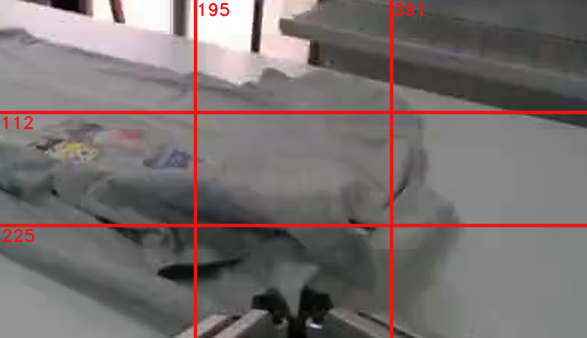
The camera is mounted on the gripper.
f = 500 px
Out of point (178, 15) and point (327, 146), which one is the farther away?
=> point (178, 15)
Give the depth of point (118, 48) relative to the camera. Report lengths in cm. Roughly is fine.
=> 65 centimetres
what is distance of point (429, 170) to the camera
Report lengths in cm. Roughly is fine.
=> 43 centimetres
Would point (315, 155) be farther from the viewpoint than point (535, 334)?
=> yes
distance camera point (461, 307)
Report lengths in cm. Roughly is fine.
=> 28 centimetres
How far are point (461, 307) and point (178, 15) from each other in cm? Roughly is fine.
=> 199 centimetres
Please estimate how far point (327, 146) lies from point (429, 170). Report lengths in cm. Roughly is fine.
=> 9 centimetres
